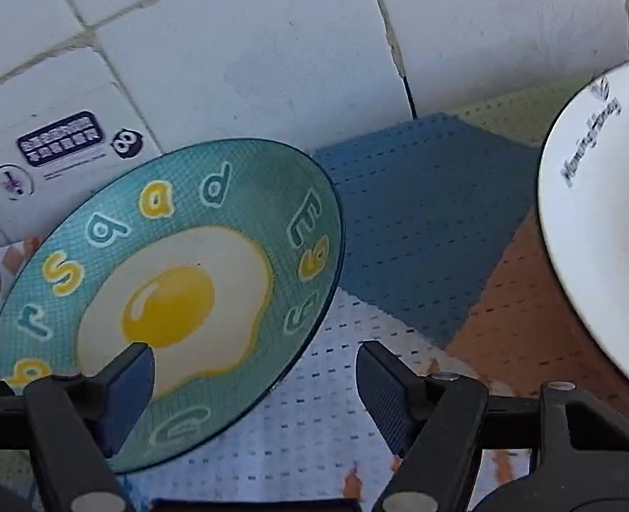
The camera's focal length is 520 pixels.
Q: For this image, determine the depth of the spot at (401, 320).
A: I'd estimate 21.3 centimeters.
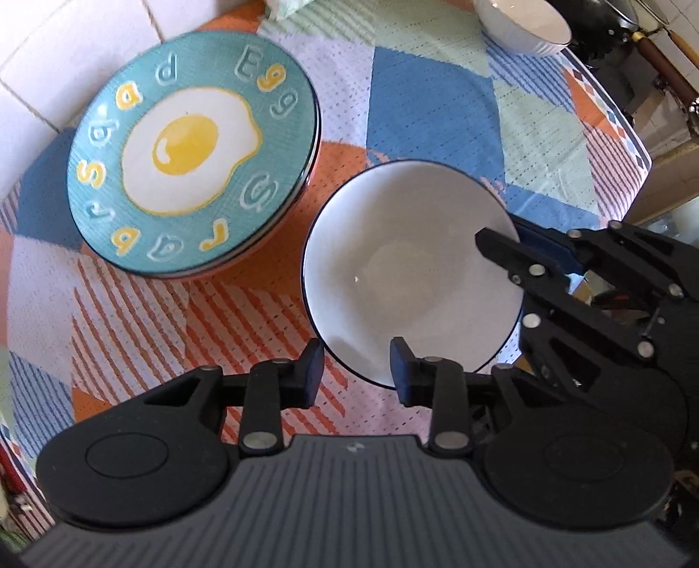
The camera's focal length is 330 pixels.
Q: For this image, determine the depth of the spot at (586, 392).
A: I'd estimate 8.6 centimeters.
